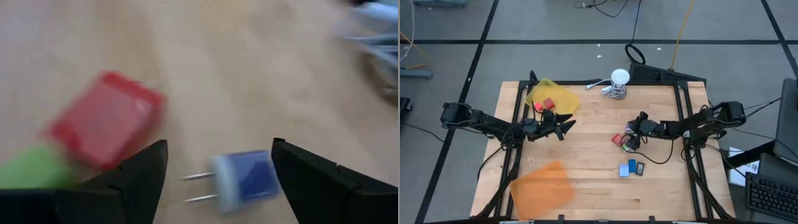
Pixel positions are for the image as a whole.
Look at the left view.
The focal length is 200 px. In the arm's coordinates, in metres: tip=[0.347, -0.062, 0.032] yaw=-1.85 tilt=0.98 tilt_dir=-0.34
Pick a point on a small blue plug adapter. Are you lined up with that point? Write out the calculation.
Small blue plug adapter: pixel (244, 179)
Going straight down, the gripper lands at: (215, 156)
Offset right in the picture ≈ 0.015 m
Offset up in the picture ≈ -0.015 m
Picture right, in the arm's axes = (cos(yaw), sin(yaw)) = (cos(-1.85), sin(-1.85)) = (-0.276, -0.961)
Picture up, in the arm's axes = (-sin(yaw), cos(yaw)) = (0.961, -0.276)
Move = offset right × picture right + offset up × picture up = 0.015 × (-0.276, -0.961) + (-0.015) × (0.961, -0.276) = (-0.019, -0.010) m
New position = tip + move = (0.347, -0.062) + (-0.019, -0.010) = (0.328, -0.072) m
Length of the move = √((-0.019)² + (-0.010)²) = 0.021 m
Lined up (within 0.02 m)? 0.021 ≥ 0.02, so no
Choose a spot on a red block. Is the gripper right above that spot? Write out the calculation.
Red block: pixel (106, 118)
Going straight down, the gripper lands at: (215, 156)
Offset right in the picture ≈ -0.065 m
Offset up in the picture ≈ 0.017 m
Picture right, in the arm's axes = (cos(yaw), sin(yaw)) = (cos(-1.85), sin(-1.85)) = (-0.276, -0.961)
Picture up, in the arm's axes = (-sin(yaw), cos(yaw)) = (0.961, -0.276)
Move = offset right × picture right + offset up × picture up = -0.065 × (-0.276, -0.961) + 0.017 × (0.961, -0.276) = (0.034, 0.058) m
New position = tip + move = (0.347, -0.062) + (0.034, 0.058) = (0.381, -0.004) m
Length of the move = √(0.034² + 0.058²) = 0.067 m
Lined up (within 0.02 m)? 0.067 ≥ 0.02, so no
